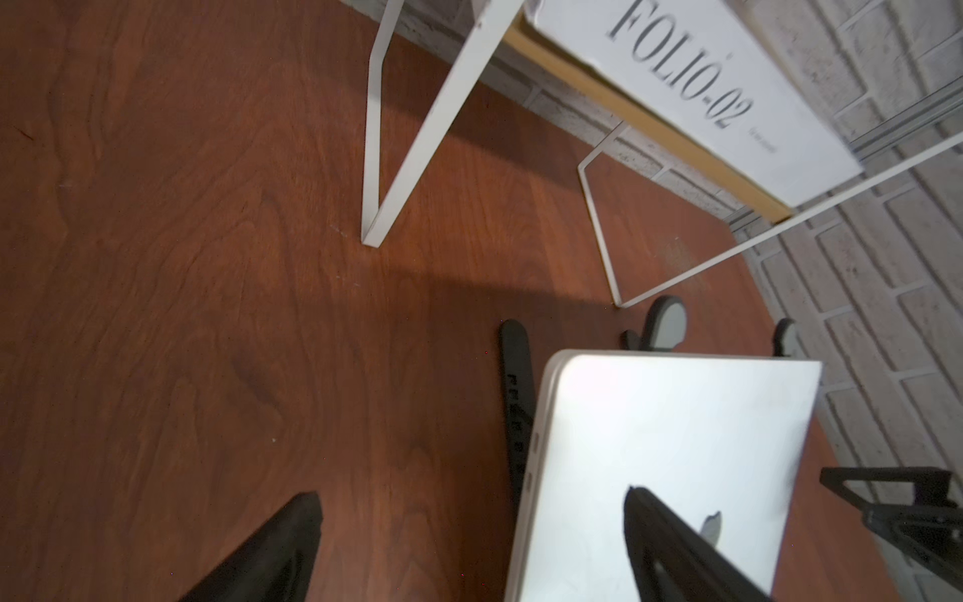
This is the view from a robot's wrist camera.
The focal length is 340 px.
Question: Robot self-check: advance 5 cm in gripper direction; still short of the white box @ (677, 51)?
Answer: Yes.

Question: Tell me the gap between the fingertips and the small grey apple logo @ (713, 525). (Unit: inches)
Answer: 7.3 in.

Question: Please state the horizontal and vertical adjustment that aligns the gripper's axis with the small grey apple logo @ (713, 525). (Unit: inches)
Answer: 5.5 in to the right, 4.2 in down.

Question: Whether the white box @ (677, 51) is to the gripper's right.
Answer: Yes.

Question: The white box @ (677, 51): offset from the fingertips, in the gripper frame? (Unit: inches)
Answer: 3.4 in to the right, 4.5 in up, 4.4 in forward.

